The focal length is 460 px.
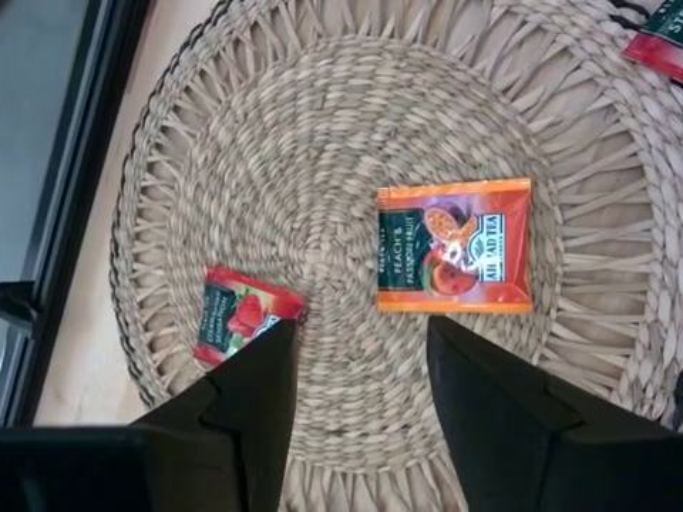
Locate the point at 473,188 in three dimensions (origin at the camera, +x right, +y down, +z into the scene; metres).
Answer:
(0.065, -0.033, 0.230)

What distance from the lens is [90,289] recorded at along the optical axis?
1.196ft

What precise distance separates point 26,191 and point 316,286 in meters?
2.11

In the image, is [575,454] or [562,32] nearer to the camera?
[575,454]

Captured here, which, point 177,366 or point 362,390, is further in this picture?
point 177,366

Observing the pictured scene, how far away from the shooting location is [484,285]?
22.5 cm

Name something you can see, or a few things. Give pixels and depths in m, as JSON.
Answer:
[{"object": "round wicker mat", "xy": [335, 128], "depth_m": 0.266}, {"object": "orange sachet", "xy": [454, 245], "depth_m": 0.232}]

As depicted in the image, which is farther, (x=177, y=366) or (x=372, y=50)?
(x=177, y=366)

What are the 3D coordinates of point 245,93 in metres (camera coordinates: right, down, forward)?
(-0.062, -0.104, 0.293)

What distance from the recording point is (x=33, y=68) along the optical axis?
72.95 inches

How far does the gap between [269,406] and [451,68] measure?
21.5 centimetres

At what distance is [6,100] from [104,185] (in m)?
2.12

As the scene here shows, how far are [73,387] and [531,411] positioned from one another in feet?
1.34

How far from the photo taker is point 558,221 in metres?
0.22

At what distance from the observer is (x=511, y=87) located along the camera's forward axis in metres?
0.23

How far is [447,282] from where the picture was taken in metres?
0.23

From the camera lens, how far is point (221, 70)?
0.30m

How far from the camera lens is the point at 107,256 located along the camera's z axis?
0.36m
